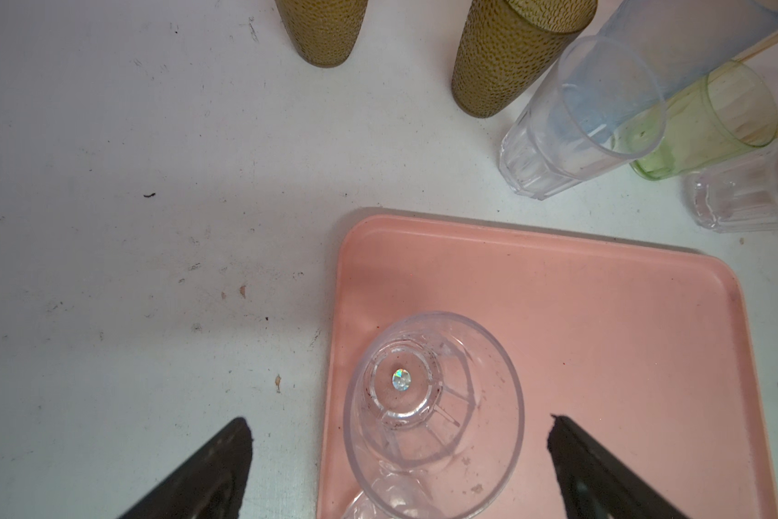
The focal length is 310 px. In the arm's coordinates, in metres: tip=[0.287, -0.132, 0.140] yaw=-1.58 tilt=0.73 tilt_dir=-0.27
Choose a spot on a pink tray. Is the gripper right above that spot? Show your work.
Pink tray: at (618, 325)
Spot straight below the gripper: (356, 385)
Error right in the image ≈ 0.227 m
Error up in the image ≈ 0.039 m
Image right, in the arm's axes = (cos(yaw), sin(yaw)) = (cos(-1.58), sin(-1.58)) = (-0.009, -1.000)
Image up, in the arm's axes = (-sin(yaw), cos(yaw)) = (1.000, -0.009)
Move = error right × image right + error up × image up = 0.227 × (-0.009, -1.000) + 0.039 × (1.000, -0.009) = (0.037, -0.227) m
Target = tip + move = (0.287, -0.132) + (0.037, -0.227) = (0.324, -0.359) m
Distance to move = √(0.037² + (-0.227)²) = 0.230 m
Lined up (within 0.02 m)? 0.230 ≥ 0.02, so no
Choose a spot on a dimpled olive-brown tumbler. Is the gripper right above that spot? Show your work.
Dimpled olive-brown tumbler: at (521, 27)
Spot straight below the gripper: (356, 385)
Error right in the image ≈ 0.085 m
Error up in the image ≈ 0.201 m
Image right, in the arm's axes = (cos(yaw), sin(yaw)) = (cos(-1.58), sin(-1.58)) = (-0.009, -1.000)
Image up, in the arm's axes = (-sin(yaw), cos(yaw)) = (1.000, -0.009)
Move = error right × image right + error up × image up = 0.085 × (-0.009, -1.000) + 0.201 × (1.000, -0.009) = (0.200, -0.087) m
Target = tip + move = (0.287, -0.132) + (0.200, -0.087) = (0.487, -0.219) m
Distance to move = √(0.200² + (-0.087)²) = 0.218 m
Lined up (within 0.02 m)? 0.218 ≥ 0.02, so no
